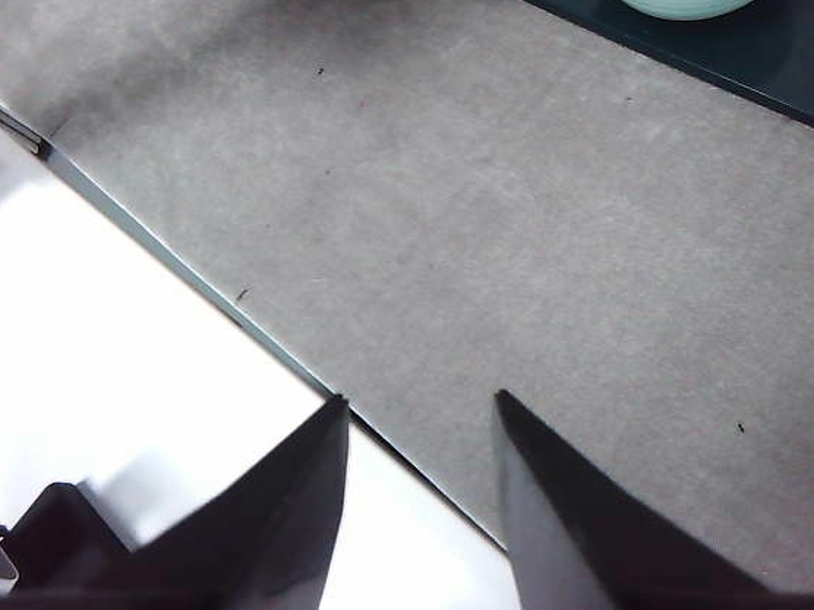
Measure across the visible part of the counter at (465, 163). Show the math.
Actual size ≈ 25.4 cm
Edges: (325, 384), (558, 19)
Size in pixels = sqrt((558 - 325)^2 + (384 - 19)^2) = 433 px
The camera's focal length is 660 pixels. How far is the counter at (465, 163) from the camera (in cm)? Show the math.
Depth = focal length * actual size / size in pixels = 660 * 25.4 / 433 = 38.7 cm
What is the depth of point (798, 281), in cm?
30.8
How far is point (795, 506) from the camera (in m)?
0.277
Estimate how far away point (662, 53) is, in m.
0.364
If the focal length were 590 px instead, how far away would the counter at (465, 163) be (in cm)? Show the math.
Depth = focal length * actual size / size in pixels = 590 * 25.4 / 433 = 34.6 cm
